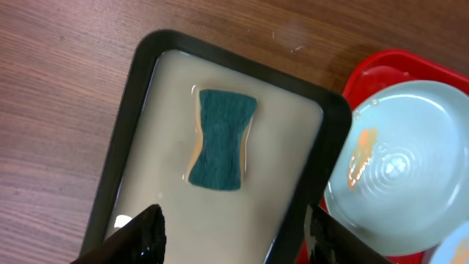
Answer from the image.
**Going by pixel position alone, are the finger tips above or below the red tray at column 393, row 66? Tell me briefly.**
In the frame, the finger tips are below the red tray at column 393, row 66.

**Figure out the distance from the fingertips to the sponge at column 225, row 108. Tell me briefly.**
12.2 cm away.

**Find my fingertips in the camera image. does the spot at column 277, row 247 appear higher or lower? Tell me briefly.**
The spot at column 277, row 247 is lower in the camera image.

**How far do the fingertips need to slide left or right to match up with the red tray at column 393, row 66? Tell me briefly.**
16.0 cm right or so.

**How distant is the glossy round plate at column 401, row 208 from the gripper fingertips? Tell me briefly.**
26.3 cm from the fingertips.

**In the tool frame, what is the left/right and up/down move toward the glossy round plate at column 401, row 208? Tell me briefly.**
You'd move 19.0 cm right and 12.4 cm down.

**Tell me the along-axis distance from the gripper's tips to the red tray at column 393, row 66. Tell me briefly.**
The red tray at column 393, row 66: 17.3 cm.

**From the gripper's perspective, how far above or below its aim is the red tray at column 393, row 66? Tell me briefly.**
I'd say 2.7 cm up.

